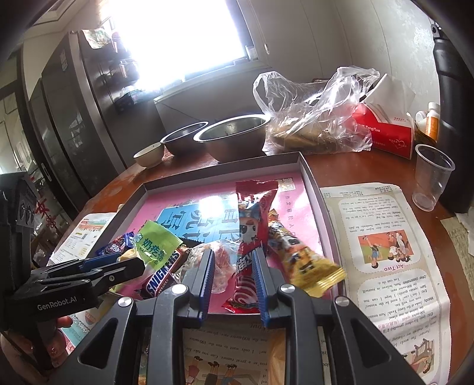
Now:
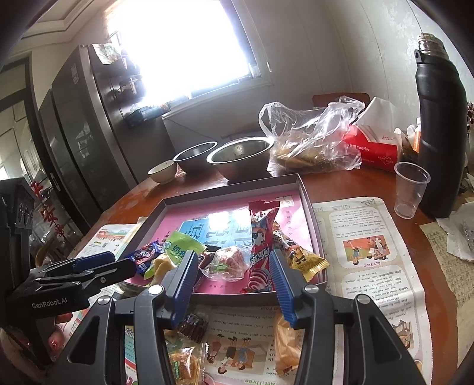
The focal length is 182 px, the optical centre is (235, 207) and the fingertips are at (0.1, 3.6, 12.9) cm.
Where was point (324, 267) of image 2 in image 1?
[340, 280]
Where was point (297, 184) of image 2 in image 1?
[298, 164]
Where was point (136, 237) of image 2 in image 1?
[110, 228]
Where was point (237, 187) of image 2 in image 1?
[227, 167]
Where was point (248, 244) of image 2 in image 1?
[237, 239]
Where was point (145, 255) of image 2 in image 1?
[115, 249]
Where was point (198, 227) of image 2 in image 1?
[179, 215]
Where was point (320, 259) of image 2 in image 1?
[334, 267]
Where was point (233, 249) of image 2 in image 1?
[214, 247]
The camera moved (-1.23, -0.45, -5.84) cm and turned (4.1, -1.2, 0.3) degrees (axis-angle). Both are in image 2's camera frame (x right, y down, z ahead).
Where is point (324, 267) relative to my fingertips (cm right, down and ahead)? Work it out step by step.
Same point in image 1: (340, 280)
Lens distortion: large, but it has little effect on this depth
Without the rotation = (340, 280) rotated by (-4.1, 1.2, -0.3) degrees = (349, 296)
Disparity in y = 296 - 267 = 29 px
Pixels from centre = 296 - 207 = 89 px
Depth = (focal length * move down - pixels from centre * move ahead) / disparity = (182 * (-0.45) - 89 * (-5.84)) / 29 = (-81.9 - (-519.76)) / 29 = 437.86 / 29 = 15.1 cm
Right of the camera: about 8.4 cm
Down from the camera: about 5.8 cm
From the fingertips = (right, down, depth) - fingertips = (8.4, 5.8, 15.1) - (0.1, 3.6, 12.9) = (8.3, 2.2, 2.2) cm
Would closing now pinch that exact spot? no
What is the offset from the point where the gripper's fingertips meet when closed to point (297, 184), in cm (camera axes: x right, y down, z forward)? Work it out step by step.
Same point in image 1: (298, 164)
Lens distortion: small
Without the rotation = (298, 164) rotated by (-4.1, 1.2, -0.3) degrees = (301, 177)
Disparity in y = 177 - 184 = -7 px, too small to triangulate
Depth: about 32.5 cm
Right of the camera: about 11.6 cm
Down from the camera: about -4.3 cm
From the fingertips = (right, down, depth) - fingertips = (11.6, -4.3, 32.5) - (0.1, 3.6, 12.9) = (11.5, -7.9, 19.6) cm
Would closing now pinch that exact spot? no
